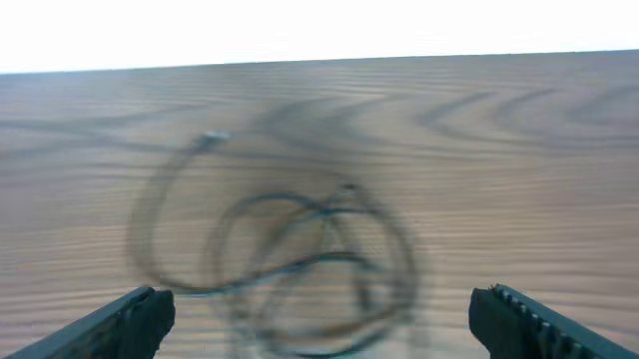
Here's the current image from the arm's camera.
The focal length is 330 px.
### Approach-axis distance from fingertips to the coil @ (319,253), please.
roughly 18.7 cm

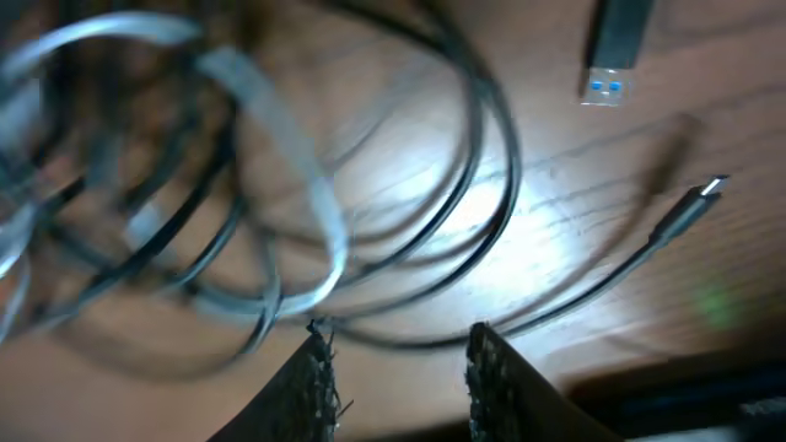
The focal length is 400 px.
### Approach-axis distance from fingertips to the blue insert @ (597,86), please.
roughly 7.6 cm

